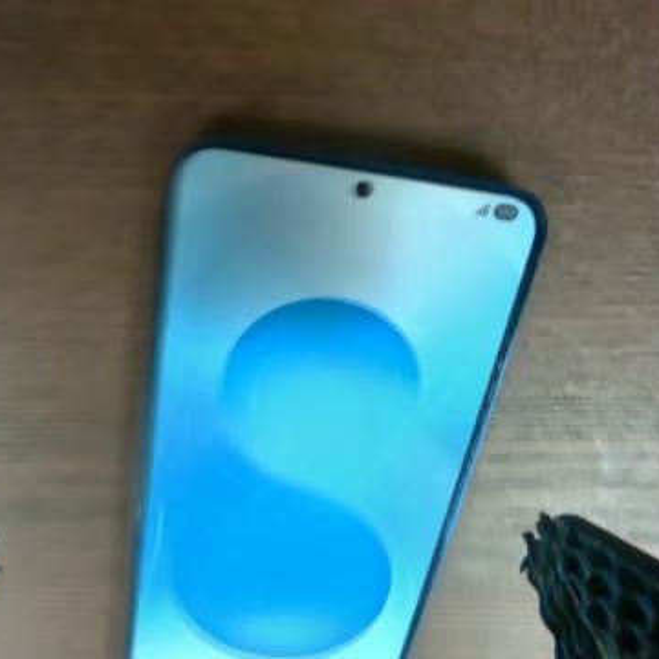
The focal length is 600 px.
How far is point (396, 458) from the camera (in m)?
0.140
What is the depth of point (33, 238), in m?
0.130
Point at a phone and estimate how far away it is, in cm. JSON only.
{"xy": [350, 266], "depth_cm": 12.4}
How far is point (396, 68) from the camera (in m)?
0.118
